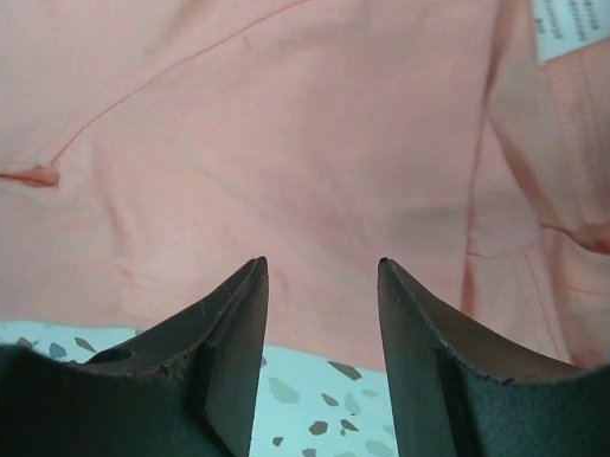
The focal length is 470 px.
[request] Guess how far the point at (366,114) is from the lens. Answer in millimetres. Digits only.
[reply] 189
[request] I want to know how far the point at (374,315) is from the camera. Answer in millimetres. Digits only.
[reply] 224
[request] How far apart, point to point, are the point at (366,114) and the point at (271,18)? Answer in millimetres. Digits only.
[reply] 53
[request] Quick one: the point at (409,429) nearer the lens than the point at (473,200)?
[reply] yes
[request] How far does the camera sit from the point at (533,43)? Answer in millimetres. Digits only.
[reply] 157
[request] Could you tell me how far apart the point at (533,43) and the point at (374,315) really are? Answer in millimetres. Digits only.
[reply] 135
